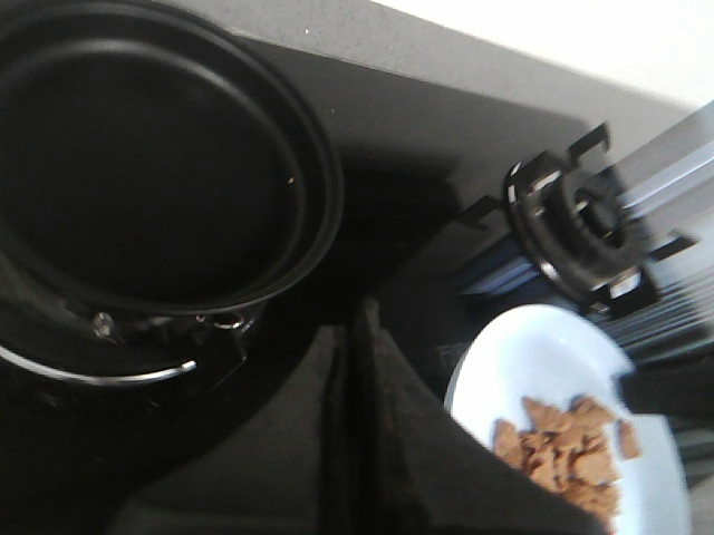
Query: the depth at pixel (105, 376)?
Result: 10.0 in
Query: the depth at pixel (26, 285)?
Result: 9.9 in
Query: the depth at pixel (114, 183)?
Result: 9.5 in
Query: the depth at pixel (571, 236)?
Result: 19.4 in
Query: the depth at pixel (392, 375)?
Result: 3.7 in
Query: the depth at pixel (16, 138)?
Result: 8.9 in
